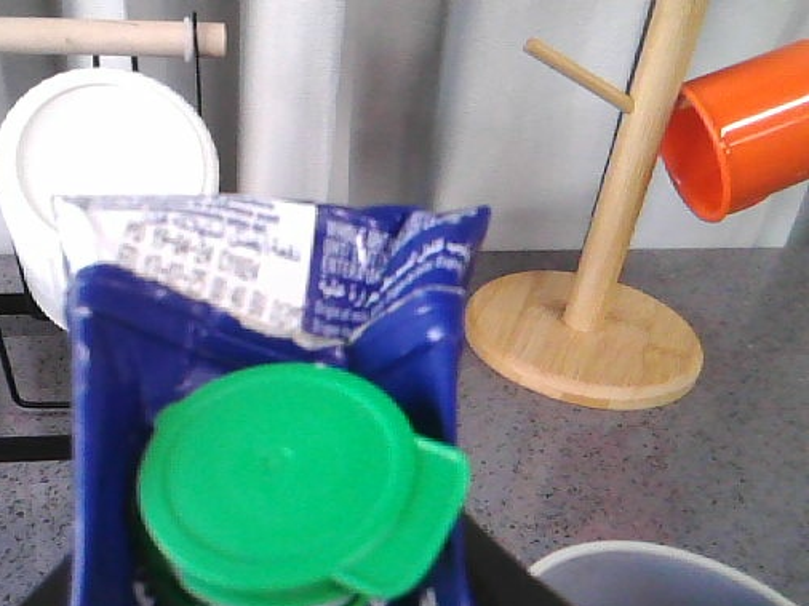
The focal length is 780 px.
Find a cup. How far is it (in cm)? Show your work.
Location: (736, 139)
Endpoints: (724, 69), (769, 194)
Size in the image = sqrt((769 - 724)^2 + (194 - 69)^2) = 133 px
Actual size ≈ 6.3 cm
Distance = focal length * actual size / size in the image = 780 * 6.3 / 133 = 36.9 cm
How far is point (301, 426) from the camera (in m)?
0.08
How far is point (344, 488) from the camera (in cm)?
7.7
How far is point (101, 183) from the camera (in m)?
0.27
